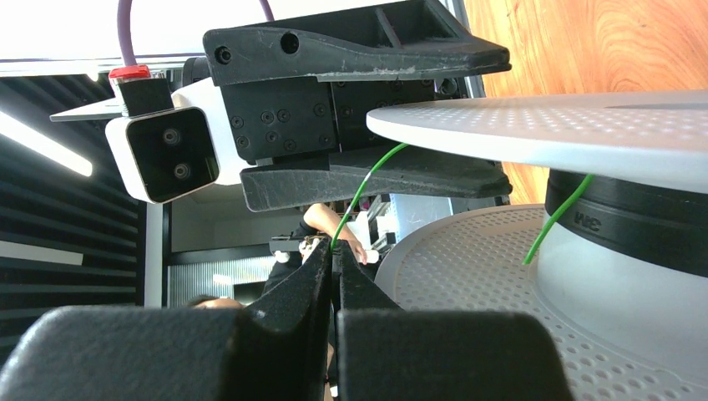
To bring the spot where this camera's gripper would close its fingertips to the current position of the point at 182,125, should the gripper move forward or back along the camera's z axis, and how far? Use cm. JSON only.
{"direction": "forward", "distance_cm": 3.0}

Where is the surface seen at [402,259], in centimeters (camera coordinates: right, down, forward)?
(2.2, 2.6, 15.4)

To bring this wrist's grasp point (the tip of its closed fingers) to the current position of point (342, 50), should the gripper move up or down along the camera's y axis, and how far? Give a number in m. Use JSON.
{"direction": "up", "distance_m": 0.071}

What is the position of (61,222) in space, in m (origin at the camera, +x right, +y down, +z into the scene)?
(-2.212, 0.186, 2.719)

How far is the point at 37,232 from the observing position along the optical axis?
252.7 cm

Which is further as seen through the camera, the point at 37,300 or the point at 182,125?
the point at 37,300

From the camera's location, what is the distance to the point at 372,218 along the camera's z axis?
1139mm

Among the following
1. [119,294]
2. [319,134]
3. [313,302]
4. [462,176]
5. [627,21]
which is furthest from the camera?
[119,294]

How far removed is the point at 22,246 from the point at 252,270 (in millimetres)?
1944

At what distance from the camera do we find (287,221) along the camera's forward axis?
4191 millimetres

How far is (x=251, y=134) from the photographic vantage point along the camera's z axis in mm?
174

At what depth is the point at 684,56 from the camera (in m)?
0.20

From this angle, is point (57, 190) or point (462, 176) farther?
point (57, 190)

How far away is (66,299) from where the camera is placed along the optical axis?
273.0 cm

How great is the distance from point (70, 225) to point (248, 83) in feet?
11.26

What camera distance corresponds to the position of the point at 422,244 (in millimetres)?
162

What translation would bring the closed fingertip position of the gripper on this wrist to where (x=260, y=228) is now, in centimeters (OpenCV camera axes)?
(-103.9, 32.8, 399.5)

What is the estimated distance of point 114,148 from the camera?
168 millimetres

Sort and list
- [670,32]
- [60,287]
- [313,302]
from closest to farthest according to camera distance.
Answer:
1. [313,302]
2. [670,32]
3. [60,287]

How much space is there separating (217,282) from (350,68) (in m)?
4.08

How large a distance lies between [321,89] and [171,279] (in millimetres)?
4191

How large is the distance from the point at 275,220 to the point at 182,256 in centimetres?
107.3

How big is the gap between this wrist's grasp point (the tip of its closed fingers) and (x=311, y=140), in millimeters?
58

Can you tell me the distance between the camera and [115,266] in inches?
129.36

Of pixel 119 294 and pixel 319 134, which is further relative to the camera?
pixel 119 294

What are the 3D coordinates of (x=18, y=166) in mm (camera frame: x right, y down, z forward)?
(-2249, -215, 2412)

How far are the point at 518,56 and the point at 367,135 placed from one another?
0.848ft
